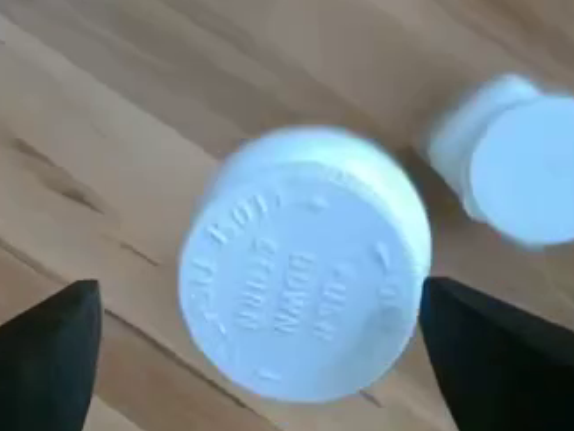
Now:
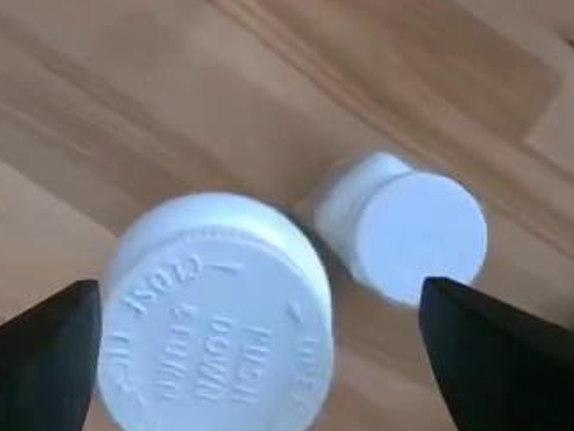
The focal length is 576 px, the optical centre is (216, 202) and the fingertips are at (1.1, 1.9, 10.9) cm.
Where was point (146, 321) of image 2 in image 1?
[228, 253]
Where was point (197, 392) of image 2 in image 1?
[276, 325]
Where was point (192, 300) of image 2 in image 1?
[272, 235]
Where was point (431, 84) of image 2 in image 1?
out of view
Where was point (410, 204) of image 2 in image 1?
[534, 134]
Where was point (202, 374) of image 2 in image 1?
[282, 308]
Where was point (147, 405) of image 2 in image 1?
[228, 333]
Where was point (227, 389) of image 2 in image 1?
[306, 324]
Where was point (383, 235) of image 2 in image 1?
[499, 166]
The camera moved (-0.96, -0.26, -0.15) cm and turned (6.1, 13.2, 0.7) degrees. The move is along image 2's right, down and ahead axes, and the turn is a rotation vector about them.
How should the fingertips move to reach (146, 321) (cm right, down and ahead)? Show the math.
Same point in image 1: (228, 253)
Lens distortion: small
Corrected for the turn = (228, 253) rotated by (-6.1, -13.2, -0.7) degrees = (94, 318)
Shift in x = 94 − 146 = -52 px
Pixels from centre = 94 − 216 = -122 px
Depth = (focal length × move right − pixels from centre × move ahead) / shift = (576 × (-0.96) − (-122) × (-0.15)) / (-52) = (-552.96 − 18.3) / (-52) = -571.26 / (-52) = 11.0 cm
Right of the camera = (x − centre x) × depth / focal length = (146 − 216) × 11.0 / 576 = -1.3 cm
Down from the camera = (y − centre y) × depth / focal length = (321 − 202) × 11.0 / 576 = 2.3 cm
Offset = (right, down, depth) − fingertips = (-1.3, 2.3, 11.0) − (1.1, 1.9, 10.9) = (-2.4, 0.4, 0.1) cm
Between the fingers? maybe
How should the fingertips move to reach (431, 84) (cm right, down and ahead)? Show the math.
Same point in image 1: out of view, so can't triangulate
Depth by eye ≈ 24.2 cm
Right of the camera = (x − centre x) × depth / focal length = (431 − 216) × 24.2 / 576 = 9.0 cm
Down from the camera = (y − centre y) × depth / focal length = (84 − 202) × 24.2 / 576 = -5.0 cm
Offset = (right, down, depth) − fingertips = (9.0, -5.0, 24.2) − (1.1, 1.9, 10.9) = (7.9, -6.9, 13.3) cm
Between the fingers? no
